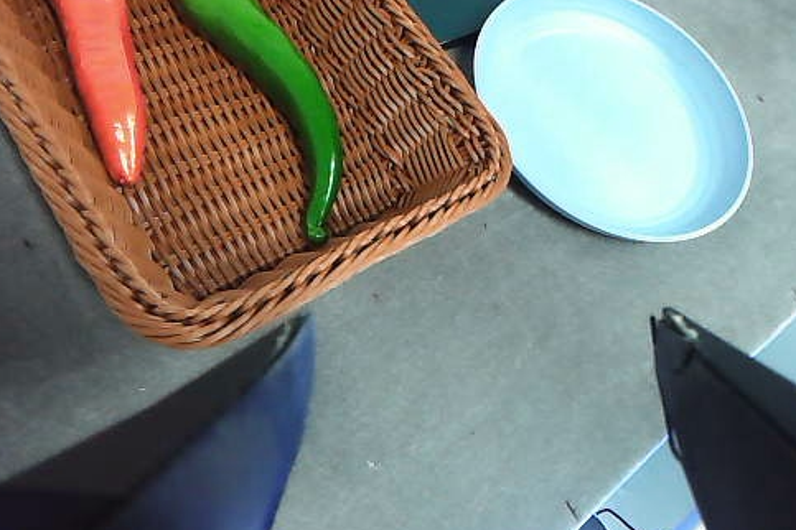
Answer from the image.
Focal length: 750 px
If the wrist turned the camera away from the pepper at [269, 78], would it be turning left or right?
=> Right.
After a horizontal mirror of the image, is the carrot found to the left or right of the pepper at [269, 78]?
=> Right.
Pulling the carrot to centre it in the picture: is the trailing edge its right or left side?
=> Left.
